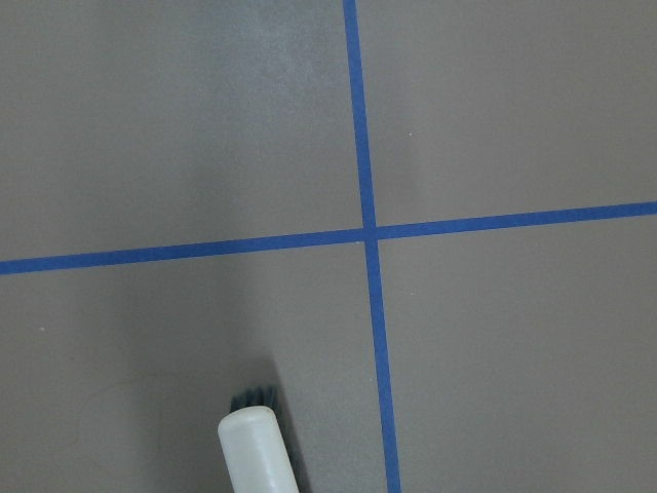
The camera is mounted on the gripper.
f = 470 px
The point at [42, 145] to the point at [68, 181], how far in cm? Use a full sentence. The estimated distance from the point at [68, 181] to the point at [42, 145] is 3.3 cm.
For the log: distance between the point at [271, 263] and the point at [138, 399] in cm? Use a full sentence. The 3D distance between the point at [271, 263] and the point at [138, 399] comes to 13.9 cm.
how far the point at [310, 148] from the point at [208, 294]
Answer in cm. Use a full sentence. The segment joining the point at [310, 148] and the point at [208, 294] has a length of 13.3 cm.
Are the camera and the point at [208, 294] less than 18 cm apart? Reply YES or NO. NO
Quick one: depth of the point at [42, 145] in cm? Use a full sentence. The point at [42, 145] has a depth from the camera of 34.9 cm.
